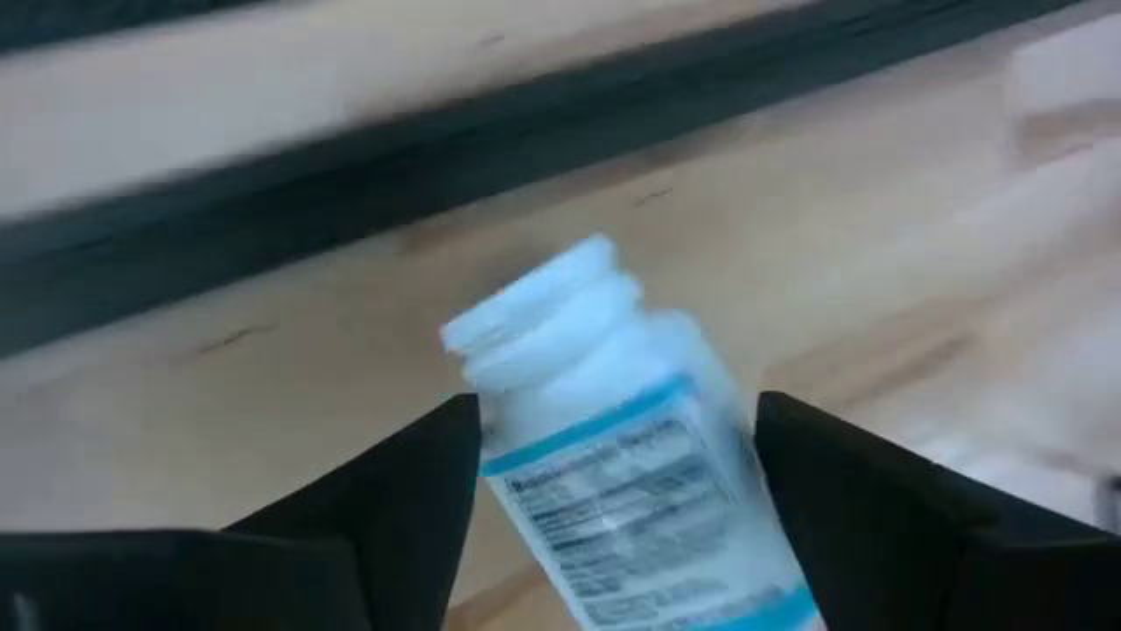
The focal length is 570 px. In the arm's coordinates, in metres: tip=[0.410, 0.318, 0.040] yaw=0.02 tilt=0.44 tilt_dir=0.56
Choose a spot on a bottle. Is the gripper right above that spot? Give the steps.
Bottle: pixel (624, 474)
Spot straight below the gripper: (618, 420)
Error right in the picture ≈ -0.002 m
Error up in the picture ≈ -0.008 m
Picture right, in the arm's axes = (cos(yaw), sin(yaw)) = (cos(0.02), sin(0.02)) = (1.000, 0.020)
Picture up, in the arm's axes = (-sin(yaw), cos(yaw)) = (-0.020, 1.000)
Move = error right · picture right + error up · picture up = -0.002 · (1.000, 0.020) + (-0.008) · (-0.020, 1.000) = (-0.002, -0.008) m
Target = tip + move = (0.410, 0.318) + (-0.002, -0.008) = (0.408, 0.310) m
Length of the move = √((-0.002)² + (-0.008)²) = 0.008 m
Lined up (within 0.02 m)? 0.008 < 0.02, so yes
